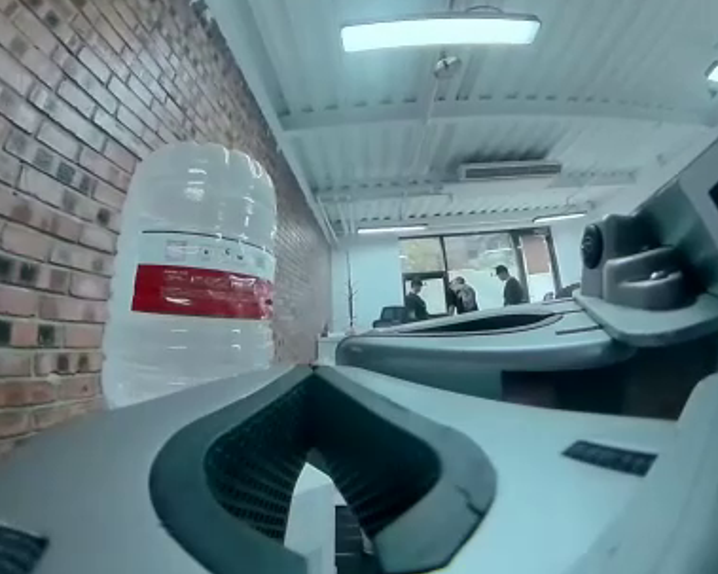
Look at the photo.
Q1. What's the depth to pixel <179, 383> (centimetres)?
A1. Looks like 27.8 centimetres.

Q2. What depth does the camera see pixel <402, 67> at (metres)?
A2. Somewhere near 1.810 metres.

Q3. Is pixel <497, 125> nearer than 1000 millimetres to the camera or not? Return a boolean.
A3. False

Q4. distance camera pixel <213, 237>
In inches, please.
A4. 11.9 inches, roughly.

